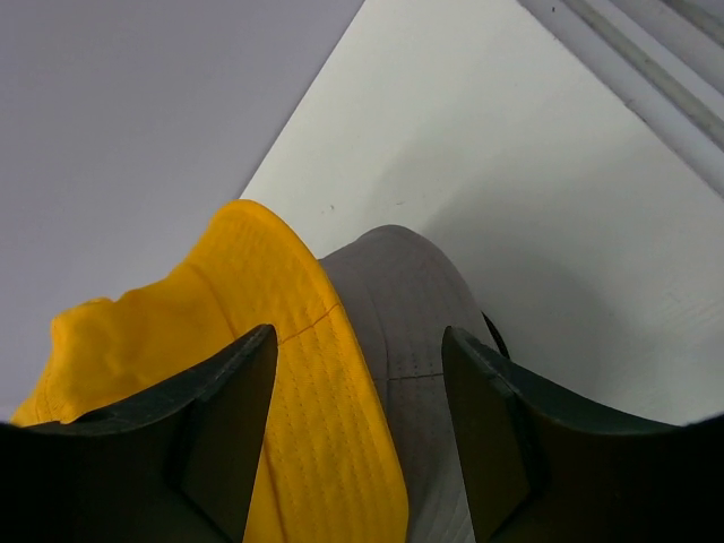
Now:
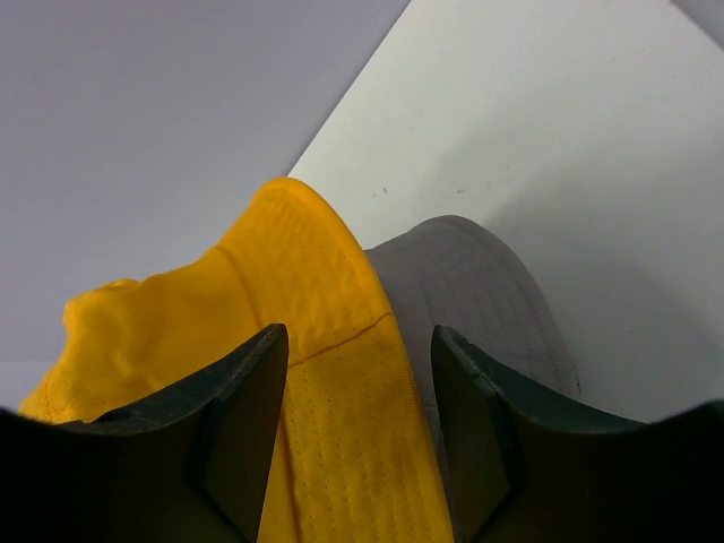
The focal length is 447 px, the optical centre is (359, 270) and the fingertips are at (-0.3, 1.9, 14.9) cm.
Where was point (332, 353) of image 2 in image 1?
[293, 341]
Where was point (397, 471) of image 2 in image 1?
[354, 429]
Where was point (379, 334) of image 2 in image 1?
[331, 321]
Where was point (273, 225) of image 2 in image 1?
[234, 241]
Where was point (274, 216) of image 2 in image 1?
[234, 233]
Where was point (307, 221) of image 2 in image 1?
[264, 235]
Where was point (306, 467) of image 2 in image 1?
[278, 436]
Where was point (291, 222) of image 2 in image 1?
[250, 237]
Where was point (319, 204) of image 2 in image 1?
[274, 220]
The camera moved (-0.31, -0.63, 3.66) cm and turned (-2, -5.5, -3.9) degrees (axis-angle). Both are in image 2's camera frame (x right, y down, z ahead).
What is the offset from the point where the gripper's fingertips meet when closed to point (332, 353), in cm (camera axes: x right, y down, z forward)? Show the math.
Same point in image 1: (293, 341)
Lens distortion: small
With the camera's turn undone = (293, 341) rotated by (2, 5.5, 3.9) degrees = (332, 321)
Parallax in y = 321 - 353 = -32 px
Pixels from centre = 321 - 270 = 51 px
Depth = (focal length * move down - pixels from centre * move ahead) / parallax = (447 * (-0.63) - 51 * 3.66) / (-32) = (-281.61 - 186.66) / (-32) = -468.27 / (-32) = 14.6 cm
Right of the camera = (x - centre x) * depth / focal length = (332 - 359) * 14.6 / 447 = -0.9 cm
Down from the camera = (y - centre y) * depth / focal length = (353 - 270) * 14.6 / 447 = 2.7 cm
Offset = (right, down, depth) - fingertips = (-0.9, 2.7, 14.6) - (-0.3, 1.9, 14.9) = (-0.6, 0.8, -0.3) cm
Between the fingers? yes
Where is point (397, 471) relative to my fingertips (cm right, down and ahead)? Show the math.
Same point in image 1: (354, 429)
Lens distortion: small
With the camera's turn undone = (354, 429) rotated by (2, 5.5, 3.9) degrees = (387, 413)
Parallax in y = 413 - 471 = -58 px
Pixels from centre = 413 - 270 = 143 px
Depth = (focal length * move down - pixels from centre * move ahead) / parallax = (447 * (-0.63) - 143 * 3.66) / (-58) = (-281.61 - 523.38) / (-58) = -804.99 / (-58) = 13.9 cm
Right of the camera = (x - centre x) * depth / focal length = (397 - 359) * 13.9 / 447 = 1.2 cm
Down from the camera = (y - centre y) * depth / focal length = (471 - 270) * 13.9 / 447 = 6.3 cm
Offset = (right, down, depth) - fingertips = (1.2, 6.3, 13.9) - (-0.3, 1.9, 14.9) = (1.5, 4.4, -1.0) cm
Between the fingers? no
